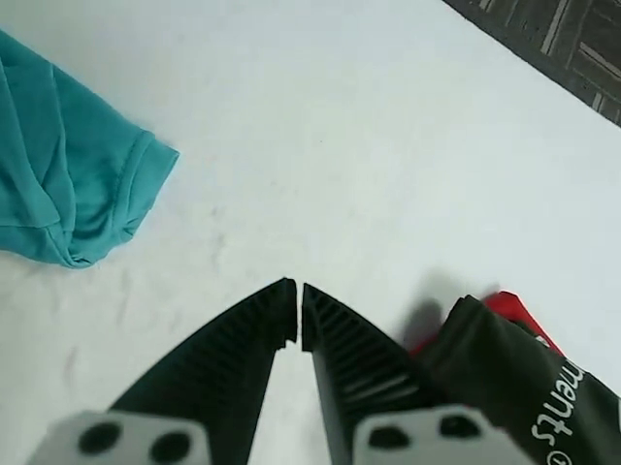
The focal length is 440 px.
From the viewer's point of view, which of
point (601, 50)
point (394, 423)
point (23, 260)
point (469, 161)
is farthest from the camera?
point (601, 50)

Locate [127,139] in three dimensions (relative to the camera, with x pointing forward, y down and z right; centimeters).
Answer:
(26.8, -5.7, -11.7)

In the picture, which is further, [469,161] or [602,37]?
[602,37]

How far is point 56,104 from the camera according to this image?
0.258 m

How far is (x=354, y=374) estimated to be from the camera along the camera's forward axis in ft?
0.308

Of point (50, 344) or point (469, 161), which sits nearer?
point (50, 344)

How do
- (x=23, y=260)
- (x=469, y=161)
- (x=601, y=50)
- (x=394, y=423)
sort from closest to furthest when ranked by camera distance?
1. (x=394, y=423)
2. (x=23, y=260)
3. (x=469, y=161)
4. (x=601, y=50)

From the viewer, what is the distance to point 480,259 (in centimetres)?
35.0

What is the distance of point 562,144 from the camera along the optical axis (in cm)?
37.4

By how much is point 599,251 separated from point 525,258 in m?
0.076

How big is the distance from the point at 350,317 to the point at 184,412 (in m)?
0.049

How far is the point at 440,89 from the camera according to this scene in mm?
346

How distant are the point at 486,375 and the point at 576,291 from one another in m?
0.150

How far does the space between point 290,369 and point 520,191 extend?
0.234m

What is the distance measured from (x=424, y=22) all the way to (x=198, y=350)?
329 mm

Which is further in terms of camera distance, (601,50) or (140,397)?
(601,50)

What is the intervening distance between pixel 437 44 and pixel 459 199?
12.4 cm

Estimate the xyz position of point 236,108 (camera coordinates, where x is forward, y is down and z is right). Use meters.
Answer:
(0.305, -0.086, -0.058)

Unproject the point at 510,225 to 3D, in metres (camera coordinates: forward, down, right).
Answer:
(0.358, -0.006, 0.156)

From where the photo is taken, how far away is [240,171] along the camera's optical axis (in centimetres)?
30.4

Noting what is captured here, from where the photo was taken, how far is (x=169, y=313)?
0.286m

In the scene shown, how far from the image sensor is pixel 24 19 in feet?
0.899

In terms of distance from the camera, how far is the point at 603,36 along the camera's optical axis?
3.240 ft
